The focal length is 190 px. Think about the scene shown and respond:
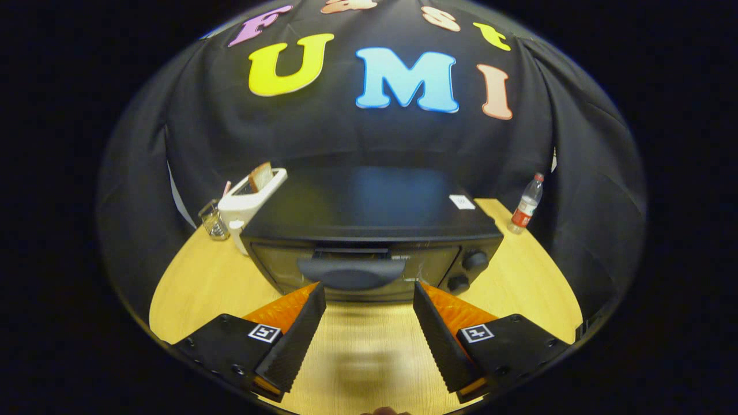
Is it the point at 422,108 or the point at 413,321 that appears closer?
the point at 413,321

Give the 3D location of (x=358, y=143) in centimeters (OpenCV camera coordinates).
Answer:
(-5.7, -27.1, 61.9)

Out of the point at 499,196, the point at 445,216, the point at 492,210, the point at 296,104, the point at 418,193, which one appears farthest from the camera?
the point at 499,196

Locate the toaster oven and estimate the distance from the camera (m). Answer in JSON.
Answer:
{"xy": [369, 241], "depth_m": 0.172}

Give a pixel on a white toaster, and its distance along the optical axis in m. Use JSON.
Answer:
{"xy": [251, 199], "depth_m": 0.290}

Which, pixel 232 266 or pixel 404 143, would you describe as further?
pixel 404 143

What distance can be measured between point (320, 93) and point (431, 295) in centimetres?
69.3

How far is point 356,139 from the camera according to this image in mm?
609

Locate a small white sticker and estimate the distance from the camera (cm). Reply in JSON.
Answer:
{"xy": [462, 202], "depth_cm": 24.6}

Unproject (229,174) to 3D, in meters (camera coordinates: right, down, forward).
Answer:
(-0.613, -0.175, 0.594)

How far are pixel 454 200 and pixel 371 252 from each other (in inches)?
5.98

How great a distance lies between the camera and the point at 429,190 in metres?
0.28

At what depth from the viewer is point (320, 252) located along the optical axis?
174mm

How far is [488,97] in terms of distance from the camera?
515 millimetres

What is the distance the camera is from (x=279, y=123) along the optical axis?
1.746ft

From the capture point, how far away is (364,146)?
62.7 centimetres

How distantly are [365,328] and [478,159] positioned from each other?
0.80 m

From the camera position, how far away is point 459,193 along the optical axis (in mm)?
269

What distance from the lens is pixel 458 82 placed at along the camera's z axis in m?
0.49

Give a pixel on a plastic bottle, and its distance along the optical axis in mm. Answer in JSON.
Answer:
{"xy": [527, 204], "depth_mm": 407}

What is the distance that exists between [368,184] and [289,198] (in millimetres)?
124

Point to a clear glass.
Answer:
[214,220]
